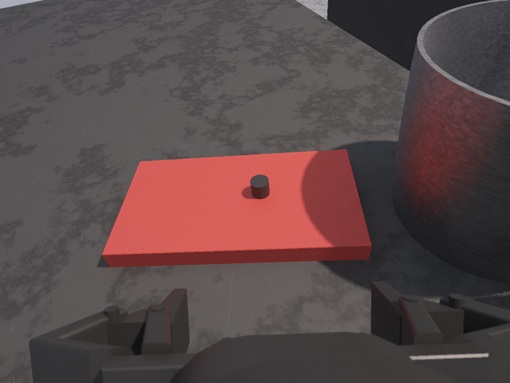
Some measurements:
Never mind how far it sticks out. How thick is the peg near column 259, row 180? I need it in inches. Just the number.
0.5
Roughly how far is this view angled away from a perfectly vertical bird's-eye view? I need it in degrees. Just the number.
45
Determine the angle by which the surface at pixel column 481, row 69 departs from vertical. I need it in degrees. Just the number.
3
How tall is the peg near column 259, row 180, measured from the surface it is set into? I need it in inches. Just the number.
0.5
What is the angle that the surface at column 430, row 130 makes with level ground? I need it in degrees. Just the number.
88
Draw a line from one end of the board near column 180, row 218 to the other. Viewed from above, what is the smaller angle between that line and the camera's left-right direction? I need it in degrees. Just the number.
2
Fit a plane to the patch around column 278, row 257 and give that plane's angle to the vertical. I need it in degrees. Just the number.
0
